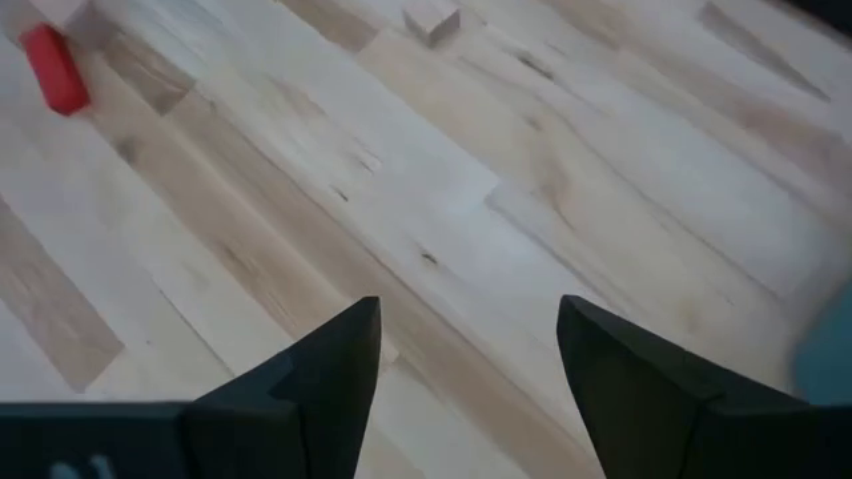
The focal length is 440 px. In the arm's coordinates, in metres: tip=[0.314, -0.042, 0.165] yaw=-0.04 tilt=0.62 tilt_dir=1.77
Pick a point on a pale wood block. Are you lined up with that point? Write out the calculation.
Pale wood block: pixel (435, 28)
Where the gripper would land if lowered vertically: (492, 337)
Gap right in the picture ≈ -0.034 m
Gap up in the picture ≈ 0.224 m
Picture right, in the arm's axes = (cos(yaw), sin(yaw)) = (cos(-0.04), sin(-0.04)) = (0.999, -0.040)
Picture up, in the arm's axes = (-sin(yaw), cos(yaw)) = (0.040, 0.999)
Move = gap right × picture right + gap up × picture up = -0.034 × (0.999, -0.040) + 0.224 × (0.040, 0.999) = (-0.025, 0.225) m
Target = tip + move = (0.314, -0.042) + (-0.025, 0.225) = (0.289, 0.183) m
Length of the move = √((-0.025)² + 0.225²) = 0.226 m
Lined up (within 0.02 m)? 0.226 ≥ 0.02, so no
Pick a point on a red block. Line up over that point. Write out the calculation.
Red block: pixel (63, 91)
Where the gripper would land if lowered vertically: (492, 337)
Gap right in the picture ≈ -0.325 m
Gap up in the picture ≈ 0.186 m
Picture right, in the arm's axes = (cos(yaw), sin(yaw)) = (cos(-0.04), sin(-0.04)) = (0.999, -0.040)
Picture up, in the arm's axes = (-sin(yaw), cos(yaw)) = (0.040, 0.999)
Move = gap right × picture right + gap up × picture up = -0.325 × (0.999, -0.040) + 0.186 × (0.040, 0.999) = (-0.317, 0.199) m
Target = tip + move = (0.314, -0.042) + (-0.317, 0.199) = (-0.003, 0.157) m
Length of the move = √((-0.317)² + 0.199²) = 0.374 m
Lined up already (within 0.02 m)? 0.374 ≥ 0.02, so no
